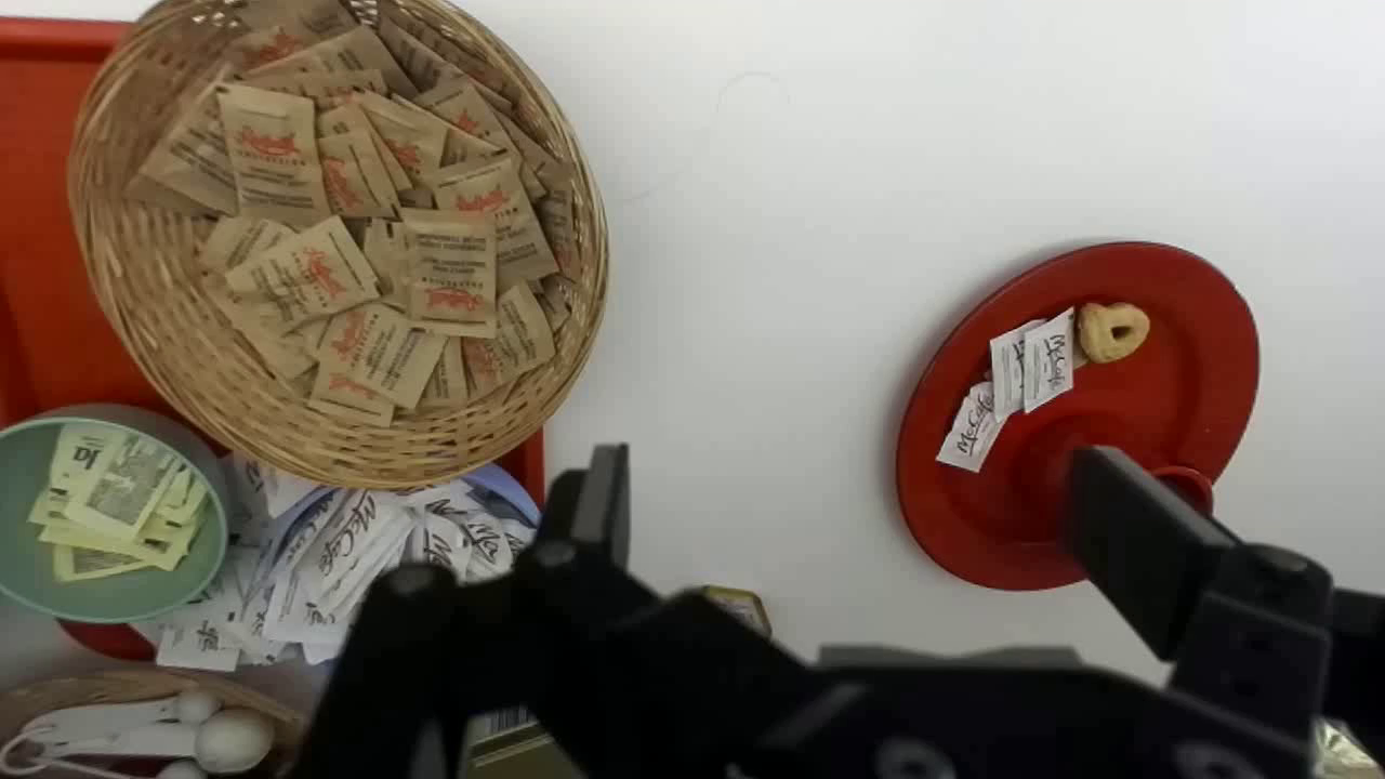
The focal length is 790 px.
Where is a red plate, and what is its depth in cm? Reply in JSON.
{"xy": [1201, 325], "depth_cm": 52.4}
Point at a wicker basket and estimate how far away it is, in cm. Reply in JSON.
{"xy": [584, 325], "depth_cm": 39.1}
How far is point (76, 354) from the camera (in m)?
0.424
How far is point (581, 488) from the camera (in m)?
0.139
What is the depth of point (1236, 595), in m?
0.109
